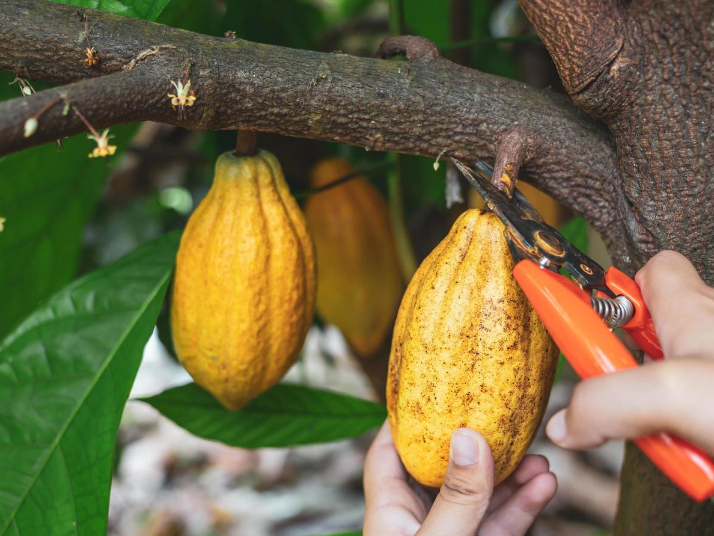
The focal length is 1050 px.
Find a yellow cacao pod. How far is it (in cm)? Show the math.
Position in the image: (467, 354)
Endpoints: (439, 485), (478, 210)
Size in pixels = √((478 - 439)² + (485 - 210)²) = 278 px
Physical size ≈ 11.8 cm
Depth = focal length · physical size / size in pixels = 1050 · 11.8 / 278 = 44.6 cm
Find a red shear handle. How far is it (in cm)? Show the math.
Position in the image: (607, 359)
Endpoints: (523, 261), (708, 497)
Size in pixels = √((708 - 523)² + (497 - 261)²) = 300 px
Physical size ≈ 11.5 cm
Depth = focal length · physical size / size in pixels = 1050 · 11.5 / 300 = 40.2 cm
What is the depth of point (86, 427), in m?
0.56
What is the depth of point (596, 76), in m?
0.44
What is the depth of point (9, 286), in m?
0.70
